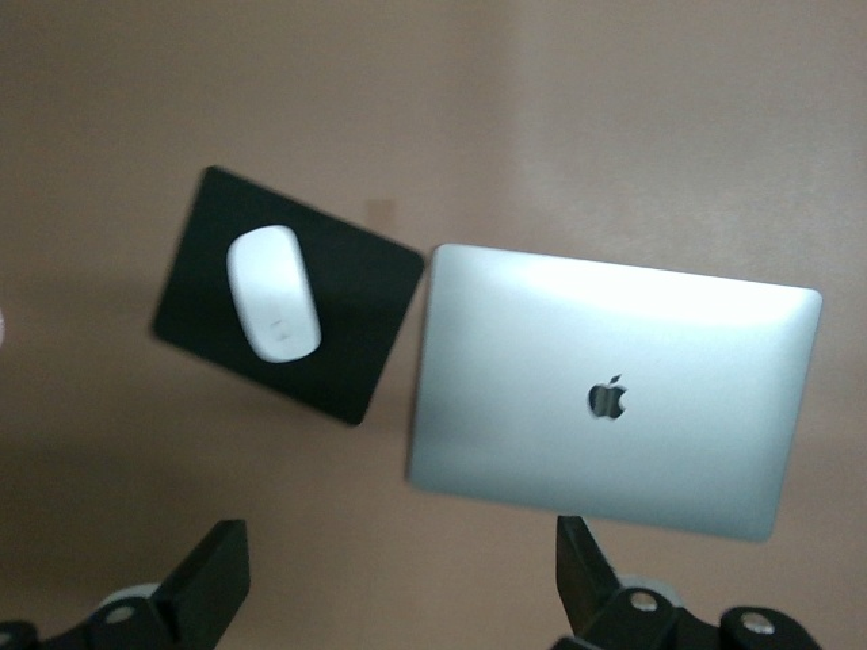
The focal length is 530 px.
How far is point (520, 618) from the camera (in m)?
0.46
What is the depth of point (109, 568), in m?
0.49
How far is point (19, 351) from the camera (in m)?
0.48
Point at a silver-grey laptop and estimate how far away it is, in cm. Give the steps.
Pixel: (591, 389)
Edges: (421, 367), (796, 416)
Apparent span = sqrt((796 - 421)^2 + (416 - 367)^2) = 378 px
Real span: about 30.3 cm
Depth = focal length * real span / apparent span = 530 * 30.3 / 378 = 42.5 cm
